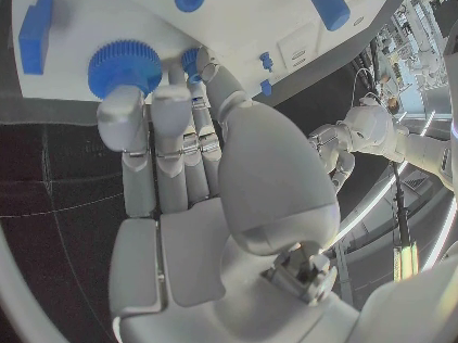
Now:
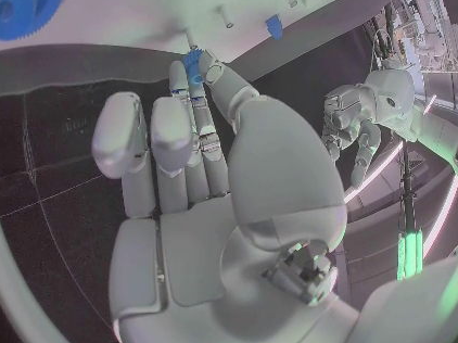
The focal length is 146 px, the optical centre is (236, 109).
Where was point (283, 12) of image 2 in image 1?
[272, 76]
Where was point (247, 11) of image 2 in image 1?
[246, 82]
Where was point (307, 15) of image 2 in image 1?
[291, 74]
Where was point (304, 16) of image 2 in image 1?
[289, 75]
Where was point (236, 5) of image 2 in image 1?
[238, 82]
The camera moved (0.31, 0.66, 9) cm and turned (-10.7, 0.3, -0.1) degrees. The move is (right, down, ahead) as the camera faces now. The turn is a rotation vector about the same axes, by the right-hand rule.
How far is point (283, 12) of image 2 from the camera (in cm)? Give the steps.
Match in image 1: (272, 76)
Lens distortion: too large to triangulate
Depth by eye ~ 18.7 cm
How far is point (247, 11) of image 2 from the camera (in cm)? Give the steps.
Match in image 1: (246, 82)
Lens distortion: too large to triangulate
Depth by eye ~ 15.6 cm
